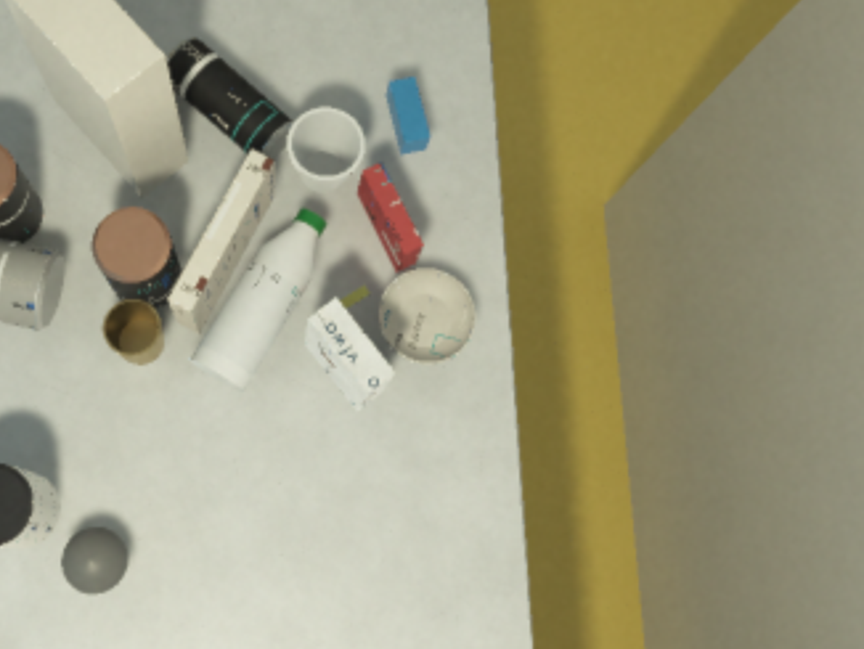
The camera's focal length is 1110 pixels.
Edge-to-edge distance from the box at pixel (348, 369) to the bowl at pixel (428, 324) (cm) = 2.9
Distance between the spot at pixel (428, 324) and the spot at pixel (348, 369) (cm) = 15.7
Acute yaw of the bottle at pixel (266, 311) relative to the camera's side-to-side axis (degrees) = 61
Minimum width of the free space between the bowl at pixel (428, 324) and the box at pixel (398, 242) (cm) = 0.9
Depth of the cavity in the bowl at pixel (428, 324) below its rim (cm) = 2.2
